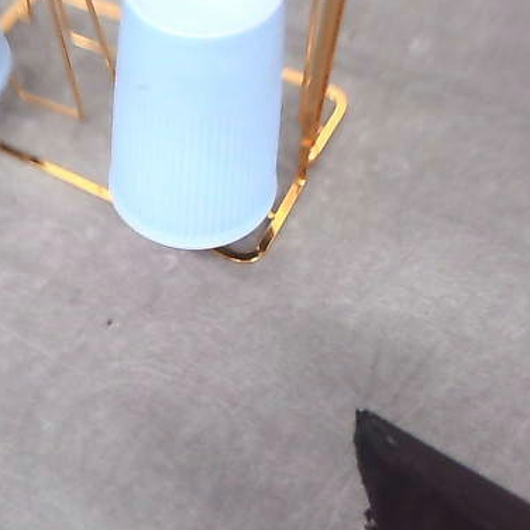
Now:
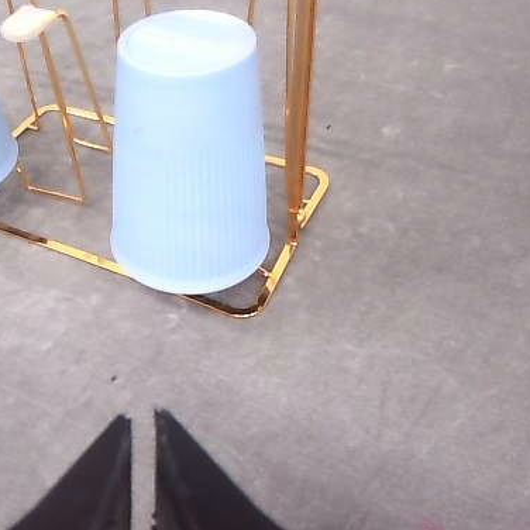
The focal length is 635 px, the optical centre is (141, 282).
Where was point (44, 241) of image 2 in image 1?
[39, 162]
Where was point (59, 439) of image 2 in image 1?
[55, 383]
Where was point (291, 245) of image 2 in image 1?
[299, 185]
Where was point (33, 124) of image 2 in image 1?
[24, 15]
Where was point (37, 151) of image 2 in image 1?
[28, 49]
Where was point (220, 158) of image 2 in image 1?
[233, 122]
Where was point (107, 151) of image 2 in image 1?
[105, 56]
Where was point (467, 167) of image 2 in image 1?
[496, 96]
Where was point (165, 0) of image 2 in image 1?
out of view
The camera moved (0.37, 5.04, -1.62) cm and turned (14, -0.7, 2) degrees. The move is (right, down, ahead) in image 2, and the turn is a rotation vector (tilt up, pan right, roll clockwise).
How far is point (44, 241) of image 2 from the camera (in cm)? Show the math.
Match in image 1: (39, 162)
Lens distortion: small
Corrected for the turn = (39, 162) rotated by (-14, 0.7, -2) degrees = (47, 322)
Shift in y = 322 - 241 = 81 px
Pixels from centre = 322 - 282 = 40 px
Depth = (focal length * move down - pixels from centre * move ahead) / shift = (635 * 5.04 - 40 * (-1.62)) / 81 = (3200.4 - (-64.8)) / 81 = 3265.2 / 81 = 40.3 cm
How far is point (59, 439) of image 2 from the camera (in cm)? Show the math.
Match in image 1: (55, 383)
Lens distortion: small
Corrected for the turn = (55, 383) rotated by (-14, 0.7, -2) degrees = (64, 555)
Shift in y = 555 - 439 = 116 px
Pixels from centre = 555 - 282 = 273 px
Depth = (focal length * move down - pixels from centre * move ahead) / shift = (635 * 5.04 - 273 * (-1.62)) / 116 = (3200.4 - (-442.26)) / 116 = 3642.66 / 116 = 31.4 cm
